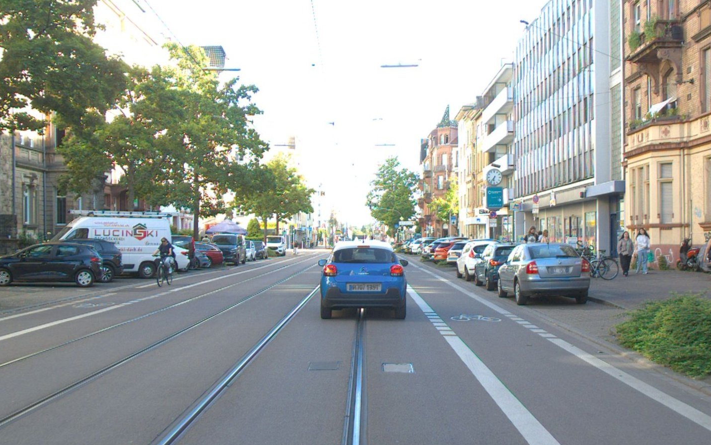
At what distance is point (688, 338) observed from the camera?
34.4 ft

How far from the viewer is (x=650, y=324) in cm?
1191

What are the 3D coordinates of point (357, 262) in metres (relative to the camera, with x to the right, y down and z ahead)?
(0.05, 0.72, 15.24)

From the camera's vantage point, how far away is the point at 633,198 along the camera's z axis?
1351 inches

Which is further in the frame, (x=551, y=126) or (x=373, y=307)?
(x=551, y=126)

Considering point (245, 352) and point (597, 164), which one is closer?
point (245, 352)

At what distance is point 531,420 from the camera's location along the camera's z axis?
23.1ft

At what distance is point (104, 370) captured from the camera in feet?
33.1

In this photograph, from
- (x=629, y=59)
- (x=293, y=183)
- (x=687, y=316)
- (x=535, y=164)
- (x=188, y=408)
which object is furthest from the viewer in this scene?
(x=293, y=183)

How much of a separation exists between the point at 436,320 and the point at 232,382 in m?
7.23

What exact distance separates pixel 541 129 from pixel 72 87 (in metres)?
41.2

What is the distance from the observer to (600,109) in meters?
43.7

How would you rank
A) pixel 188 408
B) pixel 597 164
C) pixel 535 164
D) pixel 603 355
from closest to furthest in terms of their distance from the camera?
pixel 188 408 → pixel 603 355 → pixel 597 164 → pixel 535 164

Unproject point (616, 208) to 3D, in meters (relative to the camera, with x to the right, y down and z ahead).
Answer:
(13.77, -0.70, 42.09)

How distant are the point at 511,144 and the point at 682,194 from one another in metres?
42.3

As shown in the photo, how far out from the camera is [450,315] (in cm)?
1677

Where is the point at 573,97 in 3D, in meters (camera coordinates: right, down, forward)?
(13.24, -7.22, 48.78)

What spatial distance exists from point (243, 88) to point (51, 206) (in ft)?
41.8

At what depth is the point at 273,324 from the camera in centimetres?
1500

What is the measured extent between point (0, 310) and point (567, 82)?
127 feet

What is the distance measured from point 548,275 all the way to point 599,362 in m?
8.40

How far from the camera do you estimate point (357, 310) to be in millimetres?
15241
